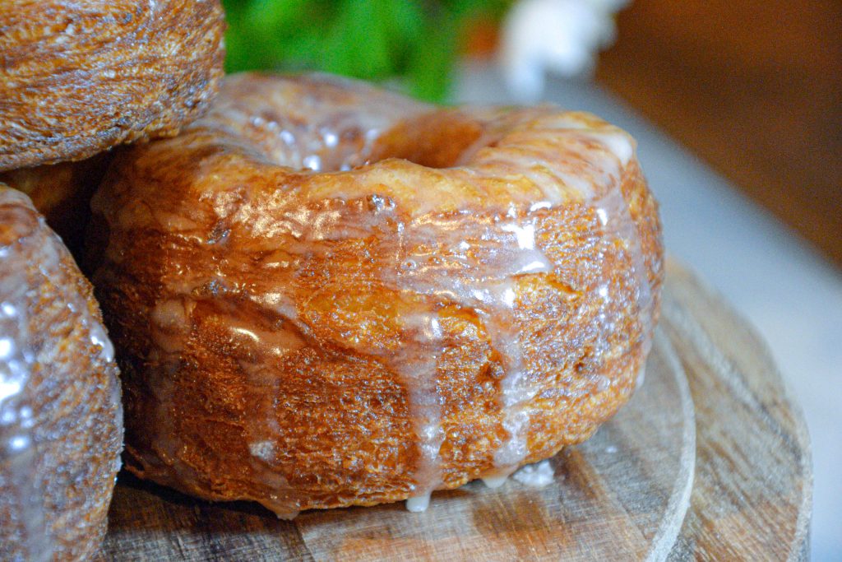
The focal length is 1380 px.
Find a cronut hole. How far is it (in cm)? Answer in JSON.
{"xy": [397, 143], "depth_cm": 23.2}
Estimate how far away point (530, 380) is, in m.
0.192
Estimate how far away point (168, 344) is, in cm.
19.0
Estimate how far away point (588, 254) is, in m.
0.194
